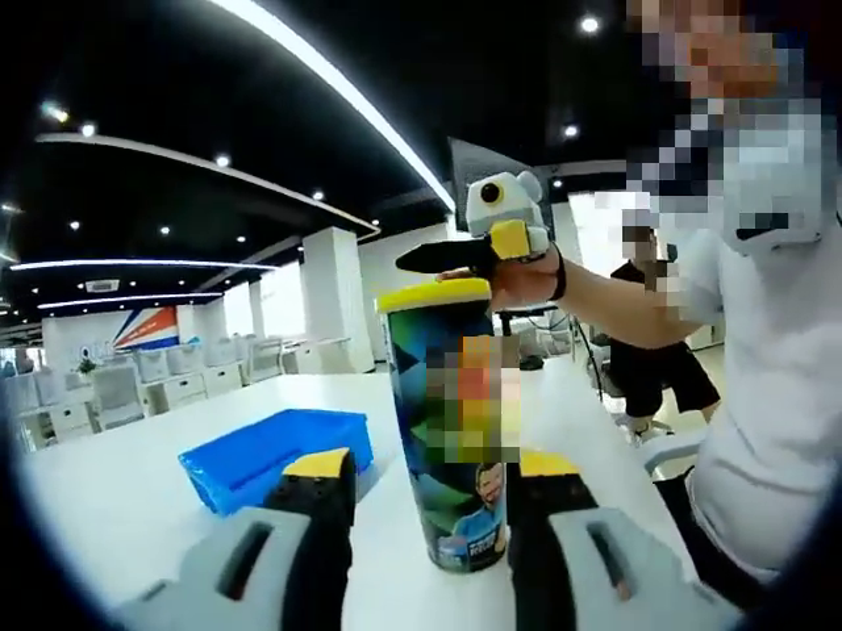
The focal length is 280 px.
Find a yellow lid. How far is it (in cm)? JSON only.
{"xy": [457, 289], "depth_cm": 13.3}
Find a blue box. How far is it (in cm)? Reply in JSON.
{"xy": [232, 469], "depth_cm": 26.1}
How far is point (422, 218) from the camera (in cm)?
503.6
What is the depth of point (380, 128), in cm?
194.4
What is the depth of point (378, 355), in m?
5.030
